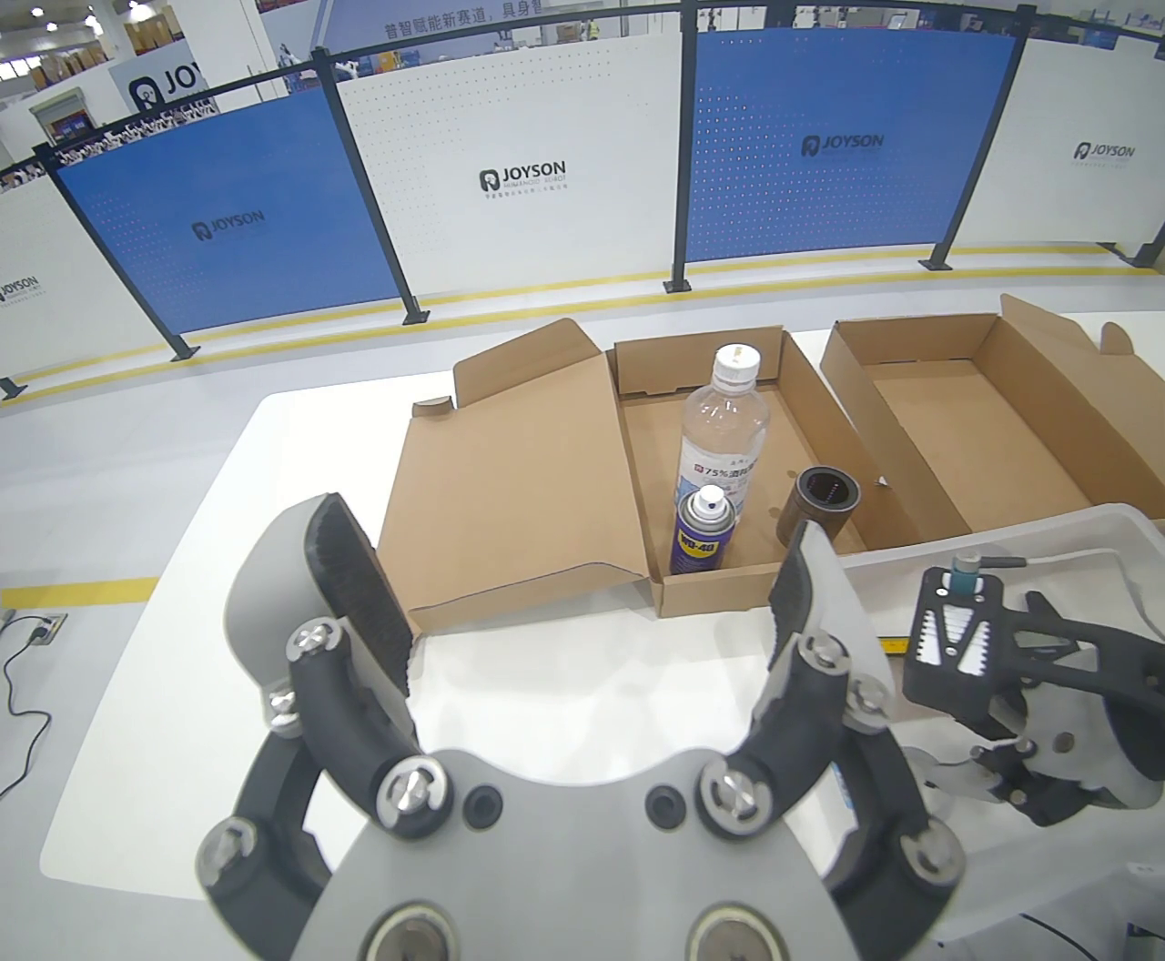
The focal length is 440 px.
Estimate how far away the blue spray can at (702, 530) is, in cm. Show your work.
Actual size ~ 4.1 cm
Opposite edges: (675, 526), (731, 535)
Size in the image = sqrt((731 - 675)**2 + (535 - 526)**2) = 57 px
Depth = focal length * actual size / size in the image = 440 * 4.1 / 57 = 31.6 cm
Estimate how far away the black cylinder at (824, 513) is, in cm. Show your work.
Actual size ~ 4.8 cm
Opposite edges: (789, 496), (845, 523)
Size in the image = sqrt((845 - 789)**2 + (523 - 496)**2) = 62 px
Depth = focal length * actual size / size in the image = 440 * 4.8 / 62 = 34.1 cm
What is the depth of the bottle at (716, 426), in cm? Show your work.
Actual size ~ 6.2 cm
Opposite edges: (682, 422), (764, 433)
Size in the image = sqrt((764 - 682)**2 + (433 - 422)**2) = 83 px
Depth = focal length * actual size / size in the image = 440 * 6.2 / 83 = 32.9 cm
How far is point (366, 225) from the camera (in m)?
2.125
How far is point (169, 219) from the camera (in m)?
2.012
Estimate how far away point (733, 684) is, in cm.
33.9
